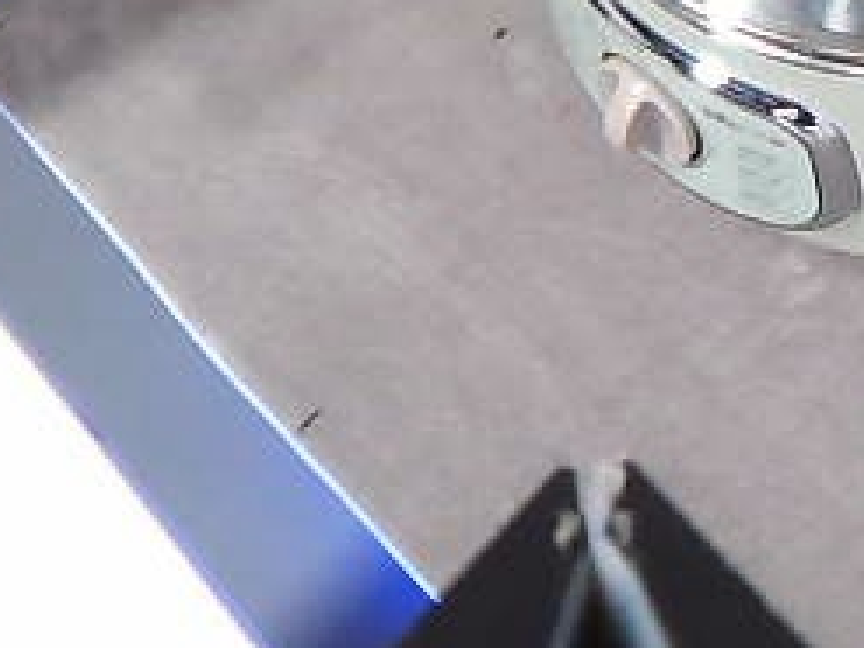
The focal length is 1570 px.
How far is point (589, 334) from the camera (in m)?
0.528
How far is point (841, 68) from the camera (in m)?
0.402
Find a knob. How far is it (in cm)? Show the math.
Pixel: (645, 120)
Edges: (599, 76), (686, 163)
Apparent size = sqrt((686 - 599)^2 + (163 - 76)^2) = 123 px
Real size ≈ 3.6 cm
Distance from the camera = focal length * real size / apparent size = 1570 * 3.6 / 123 = 46.0 cm
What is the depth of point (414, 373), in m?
0.531
